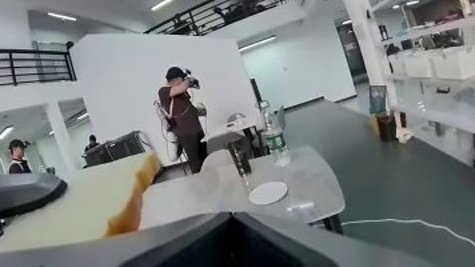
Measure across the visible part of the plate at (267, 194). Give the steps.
True size ≈ 15.2 cm
Edges: (249, 199), (287, 186)
Size in pixels = √((287 - 249)² + (199 - 186)²) = 40 px
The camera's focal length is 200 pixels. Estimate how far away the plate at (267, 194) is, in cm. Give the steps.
Depth = focal length · true size / size in pixels = 200 · 15.2 / 40 = 76.0 cm
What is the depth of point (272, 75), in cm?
538.3
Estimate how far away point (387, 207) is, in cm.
119.3
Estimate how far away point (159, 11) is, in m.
5.67
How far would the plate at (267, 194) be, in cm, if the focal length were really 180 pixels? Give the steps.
Depth = focal length · true size / size in pixels = 180 · 15.2 / 40 = 68.4 cm
